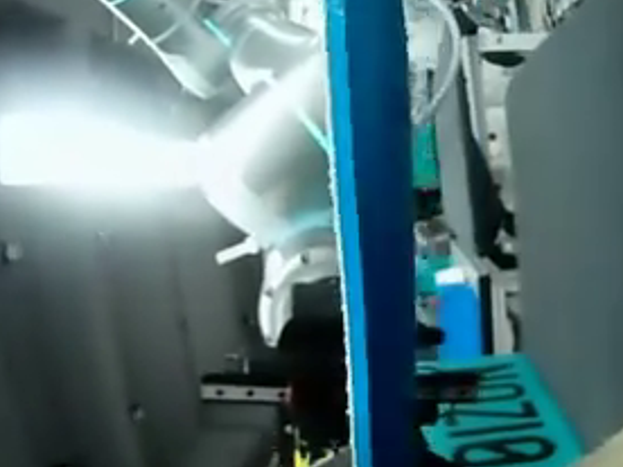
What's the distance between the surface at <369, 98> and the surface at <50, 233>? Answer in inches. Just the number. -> 120
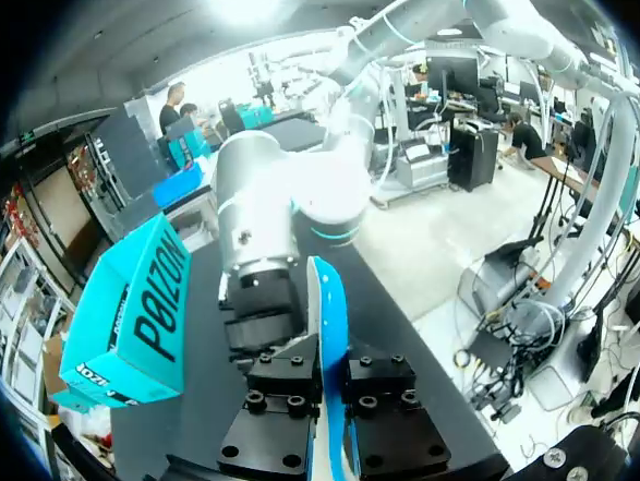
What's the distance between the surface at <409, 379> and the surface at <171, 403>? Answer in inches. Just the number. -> 16
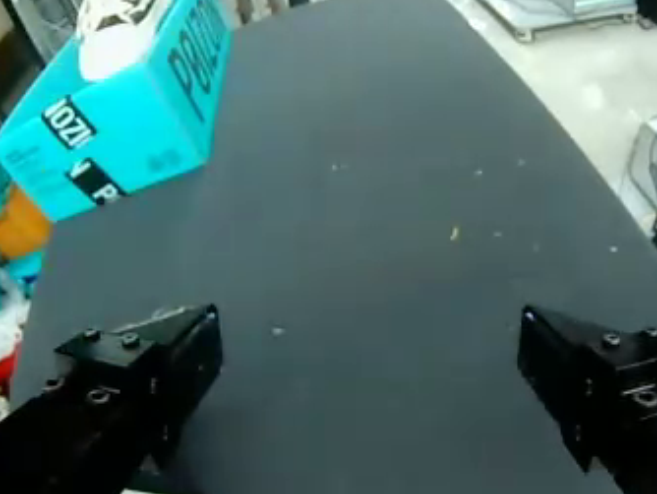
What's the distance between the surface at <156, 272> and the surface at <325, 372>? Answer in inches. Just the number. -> 9
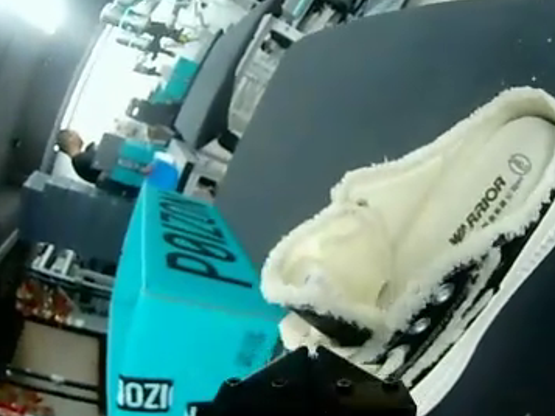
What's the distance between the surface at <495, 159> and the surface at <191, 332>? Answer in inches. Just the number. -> 11
